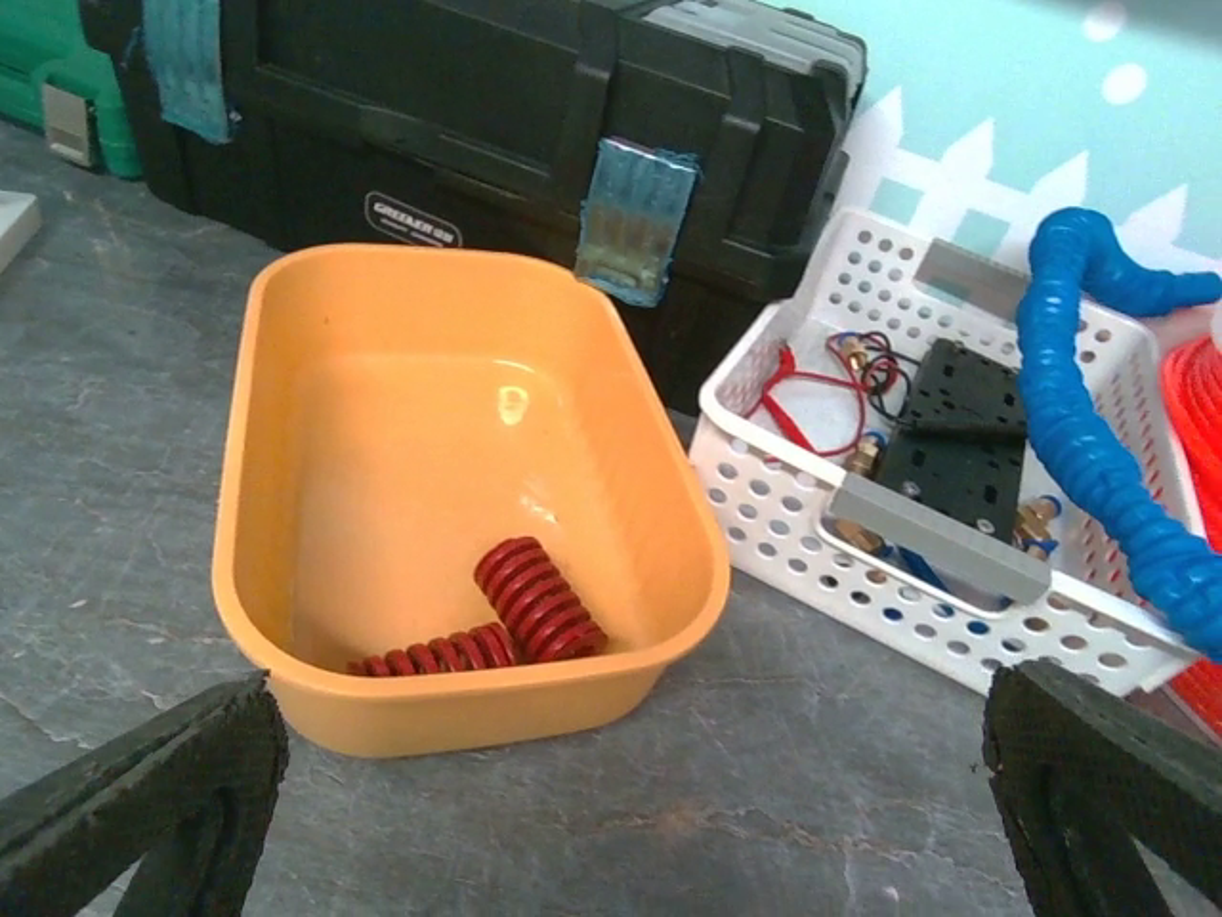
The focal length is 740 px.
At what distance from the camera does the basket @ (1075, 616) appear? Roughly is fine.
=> The basket @ (1075, 616) sits about 27 cm away.
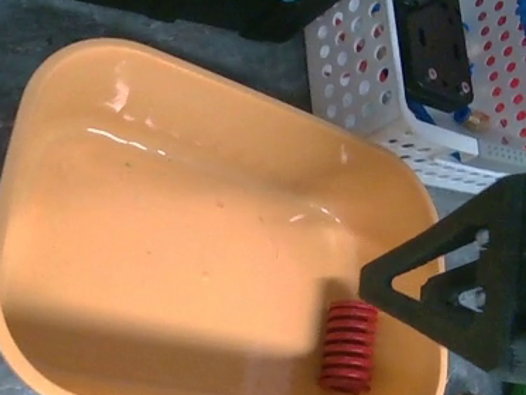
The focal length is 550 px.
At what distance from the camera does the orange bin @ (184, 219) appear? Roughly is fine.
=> The orange bin @ (184, 219) sits about 32 cm away.
